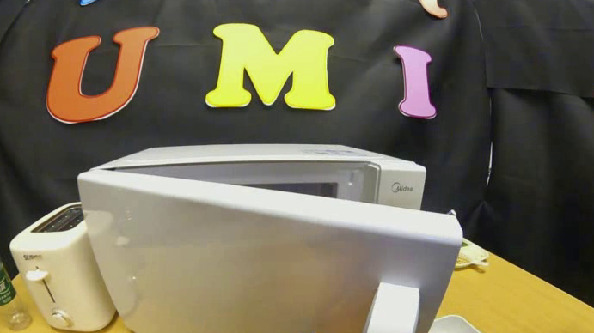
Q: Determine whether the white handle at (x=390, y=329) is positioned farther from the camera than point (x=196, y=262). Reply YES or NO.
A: NO
